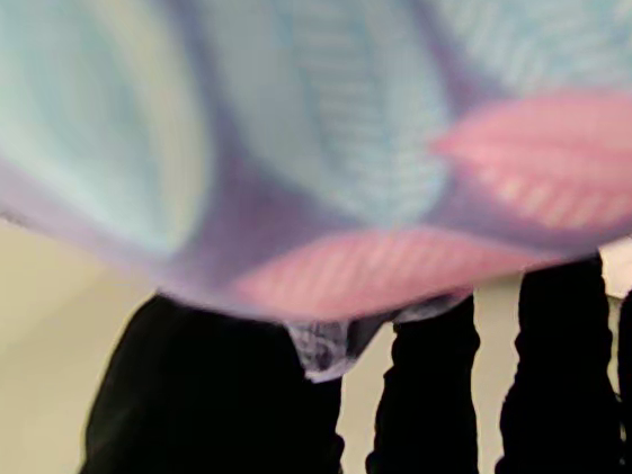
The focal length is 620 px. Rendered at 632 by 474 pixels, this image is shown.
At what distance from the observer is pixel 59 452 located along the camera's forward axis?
1.427 ft

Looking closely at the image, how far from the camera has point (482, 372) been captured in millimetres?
415

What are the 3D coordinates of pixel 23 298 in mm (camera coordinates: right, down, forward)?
(-217, 46, 503)

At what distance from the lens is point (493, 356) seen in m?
0.42

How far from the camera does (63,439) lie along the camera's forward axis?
43.8 cm

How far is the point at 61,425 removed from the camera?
0.45 m

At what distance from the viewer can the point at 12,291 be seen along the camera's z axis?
508 mm

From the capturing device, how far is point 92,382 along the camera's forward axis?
1.510ft

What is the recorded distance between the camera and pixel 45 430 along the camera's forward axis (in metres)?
0.44

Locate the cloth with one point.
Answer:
[419,46]
